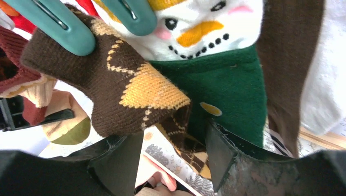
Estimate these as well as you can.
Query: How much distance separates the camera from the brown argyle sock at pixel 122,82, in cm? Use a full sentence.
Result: Measured from the camera, the brown argyle sock at pixel 122,82 is 9.8 cm away.
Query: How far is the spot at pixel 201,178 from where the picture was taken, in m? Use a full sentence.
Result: Relative to the camera, the spot at pixel 201,178 sits at a depth of 0.380 m.
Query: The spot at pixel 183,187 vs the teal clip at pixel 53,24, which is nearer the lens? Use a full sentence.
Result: Between the spot at pixel 183,187 and the teal clip at pixel 53,24, the one closer to the camera is the teal clip at pixel 53,24.
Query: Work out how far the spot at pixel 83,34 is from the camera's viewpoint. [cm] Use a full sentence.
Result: The spot at pixel 83,34 sits 9.4 cm from the camera.
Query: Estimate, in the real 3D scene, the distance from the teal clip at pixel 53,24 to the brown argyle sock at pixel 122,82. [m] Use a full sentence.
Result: Measured point to point, the teal clip at pixel 53,24 and the brown argyle sock at pixel 122,82 are 0.042 m apart.
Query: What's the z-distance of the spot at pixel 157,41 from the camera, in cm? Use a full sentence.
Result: The camera is separated from the spot at pixel 157,41 by 10.5 cm.
